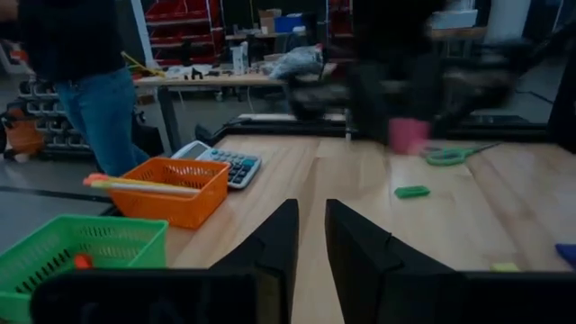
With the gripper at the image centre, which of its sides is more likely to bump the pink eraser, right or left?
right
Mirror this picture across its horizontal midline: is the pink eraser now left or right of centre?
right
